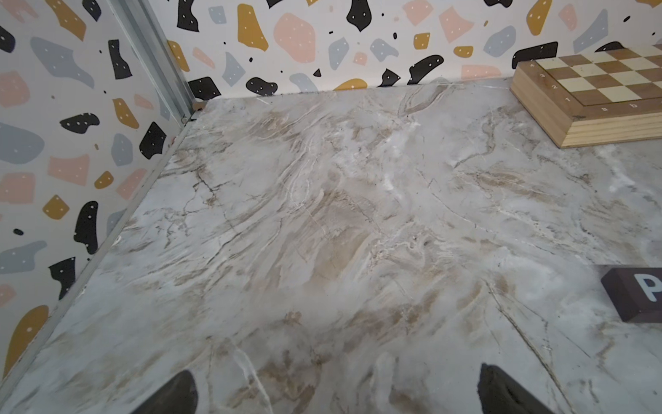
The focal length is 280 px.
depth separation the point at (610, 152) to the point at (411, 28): 12.9 centimeters
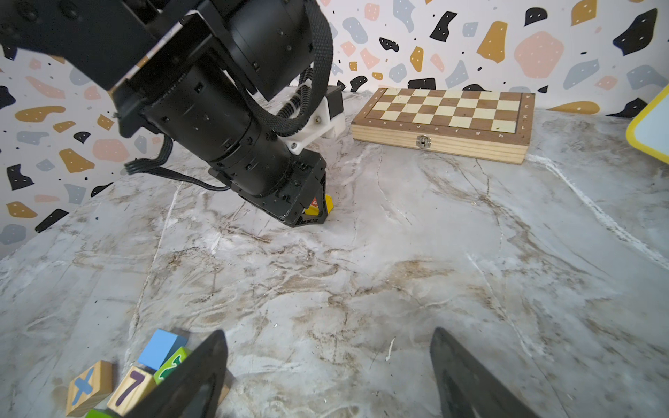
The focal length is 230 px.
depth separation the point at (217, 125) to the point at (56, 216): 34.4 centimeters
